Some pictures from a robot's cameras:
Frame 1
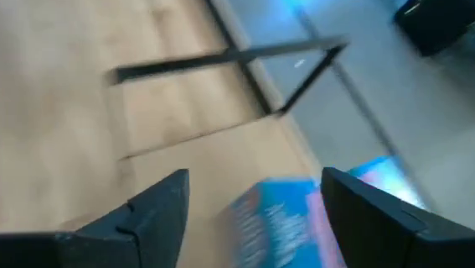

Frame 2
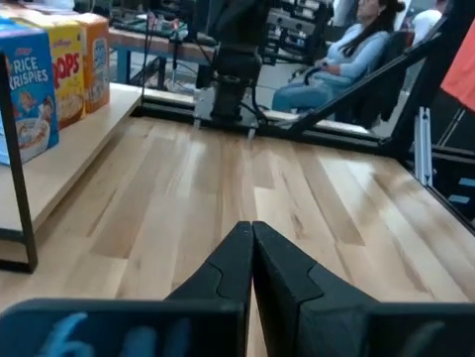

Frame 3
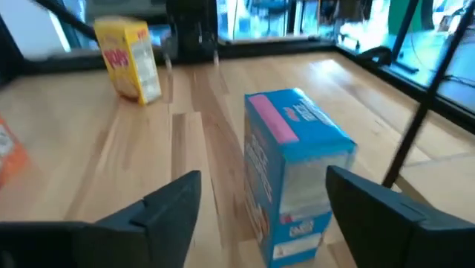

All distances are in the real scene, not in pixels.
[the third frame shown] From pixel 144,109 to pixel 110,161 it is 12.3 cm.
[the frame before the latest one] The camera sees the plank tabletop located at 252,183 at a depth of 46.6 cm.
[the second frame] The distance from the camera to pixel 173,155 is 49.5 cm.
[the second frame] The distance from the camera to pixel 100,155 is 45.0 cm.
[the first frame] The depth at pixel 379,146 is 167.8 cm.
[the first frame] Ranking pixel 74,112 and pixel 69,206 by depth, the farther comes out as pixel 74,112.
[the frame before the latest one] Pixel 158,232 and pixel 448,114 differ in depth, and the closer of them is pixel 158,232.
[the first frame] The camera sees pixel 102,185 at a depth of 29.6 cm.
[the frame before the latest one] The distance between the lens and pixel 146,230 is 33.4 cm.
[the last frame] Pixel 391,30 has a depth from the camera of 328.3 cm.
